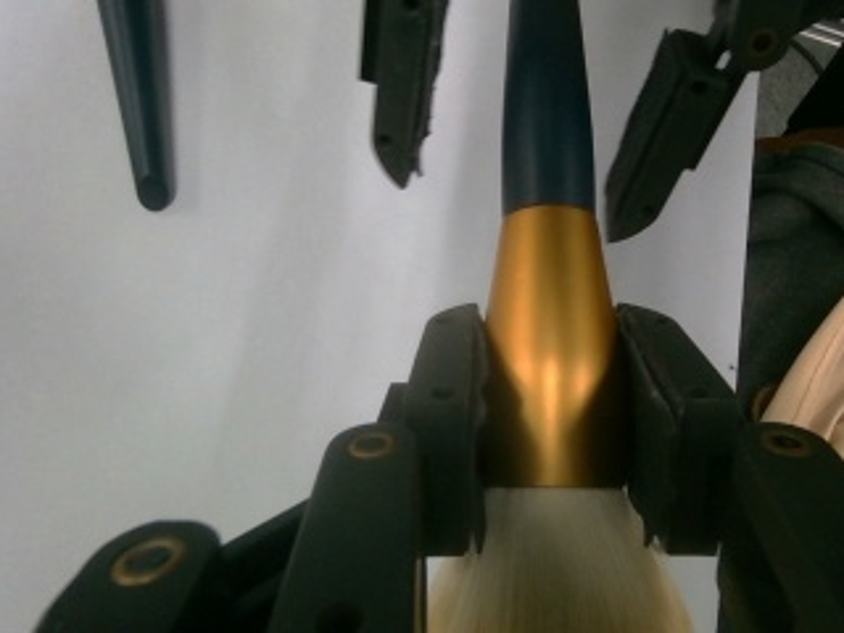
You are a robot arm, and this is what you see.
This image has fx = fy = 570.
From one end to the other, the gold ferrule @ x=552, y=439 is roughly 3.8cm.
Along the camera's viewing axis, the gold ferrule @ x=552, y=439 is 7.5cm out.
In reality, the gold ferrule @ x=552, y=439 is 1.7cm wide.
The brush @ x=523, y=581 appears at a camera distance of 6.9cm.
